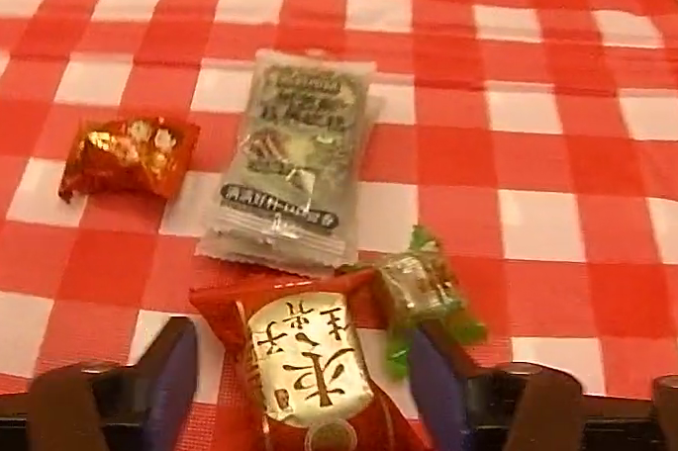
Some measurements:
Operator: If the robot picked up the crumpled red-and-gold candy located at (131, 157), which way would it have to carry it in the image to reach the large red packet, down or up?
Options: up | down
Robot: down
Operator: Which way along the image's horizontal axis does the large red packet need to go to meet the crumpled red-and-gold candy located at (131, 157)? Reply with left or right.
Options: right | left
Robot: left
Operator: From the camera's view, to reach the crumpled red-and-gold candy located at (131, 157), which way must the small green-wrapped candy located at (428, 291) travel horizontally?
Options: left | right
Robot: left
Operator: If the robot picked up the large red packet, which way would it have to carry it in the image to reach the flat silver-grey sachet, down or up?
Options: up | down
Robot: up
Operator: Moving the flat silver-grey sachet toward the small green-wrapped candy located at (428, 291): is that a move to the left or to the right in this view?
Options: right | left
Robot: right
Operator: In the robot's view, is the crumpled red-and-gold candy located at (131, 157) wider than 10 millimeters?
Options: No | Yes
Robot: Yes
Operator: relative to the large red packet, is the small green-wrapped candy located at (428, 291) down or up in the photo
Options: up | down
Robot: up
